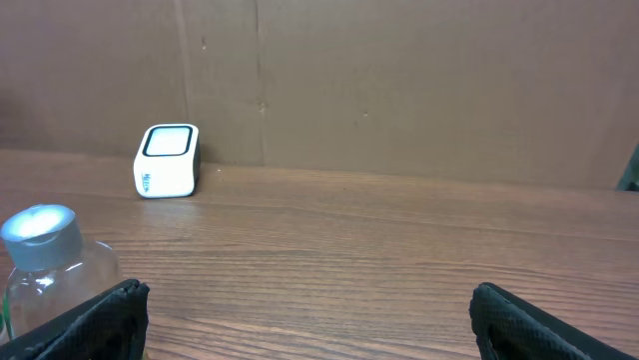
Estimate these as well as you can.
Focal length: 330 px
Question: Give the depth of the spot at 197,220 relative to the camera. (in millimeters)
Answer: 463 millimeters

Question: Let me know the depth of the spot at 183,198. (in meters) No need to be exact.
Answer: 0.52 meters

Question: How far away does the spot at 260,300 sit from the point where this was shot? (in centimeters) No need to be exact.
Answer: 33 centimeters

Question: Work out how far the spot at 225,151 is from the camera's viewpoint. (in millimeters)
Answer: 652 millimeters

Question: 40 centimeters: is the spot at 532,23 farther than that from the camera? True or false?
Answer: true

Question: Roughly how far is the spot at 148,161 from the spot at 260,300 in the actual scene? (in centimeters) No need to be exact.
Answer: 30 centimeters

